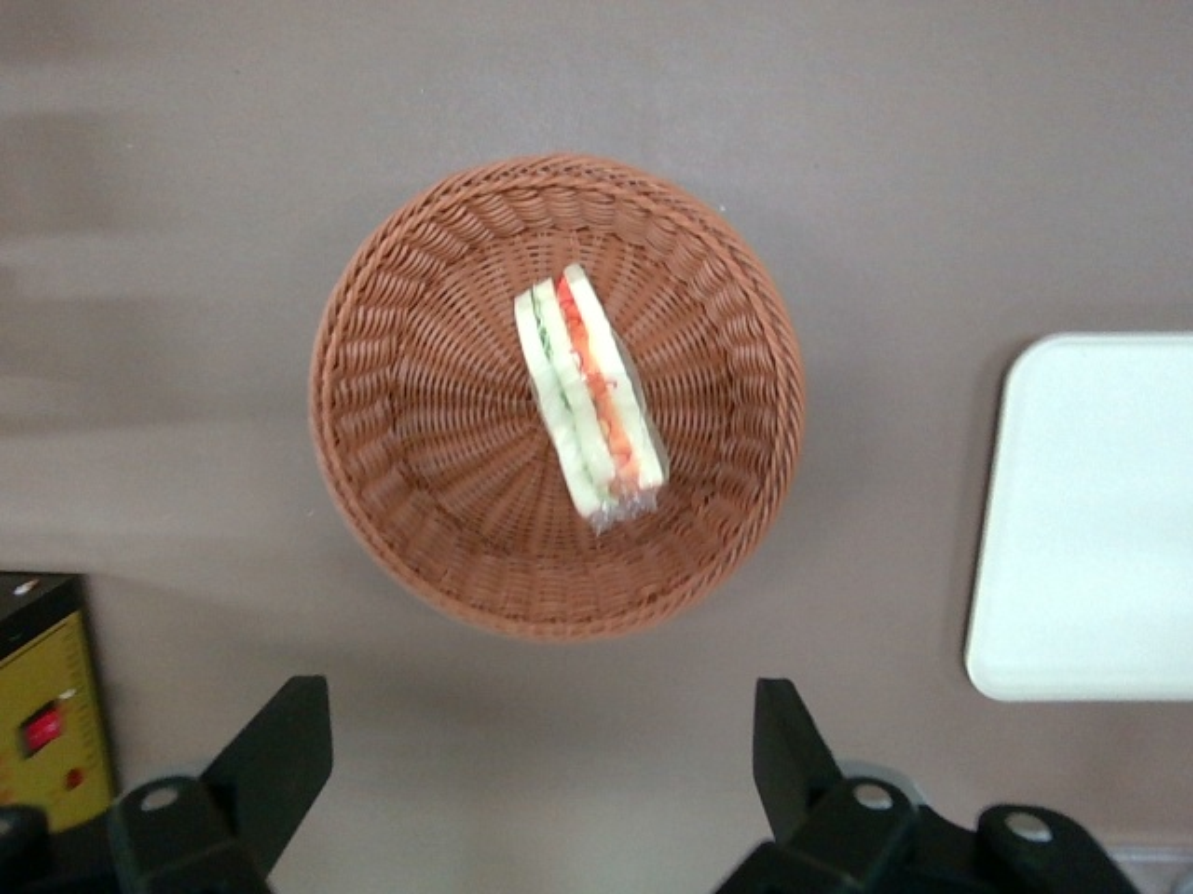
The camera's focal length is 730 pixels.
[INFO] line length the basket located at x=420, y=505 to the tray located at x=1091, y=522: 0.462m.
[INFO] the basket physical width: 0.290m.
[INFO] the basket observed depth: 0.484m.
